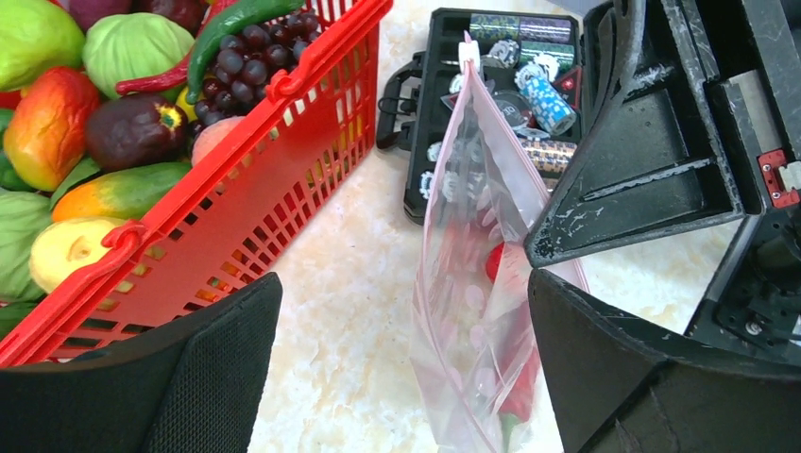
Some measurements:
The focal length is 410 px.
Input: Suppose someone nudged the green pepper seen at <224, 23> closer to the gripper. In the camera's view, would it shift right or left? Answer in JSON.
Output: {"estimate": "right"}
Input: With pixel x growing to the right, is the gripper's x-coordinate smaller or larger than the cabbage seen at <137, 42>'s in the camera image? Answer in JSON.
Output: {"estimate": "larger"}
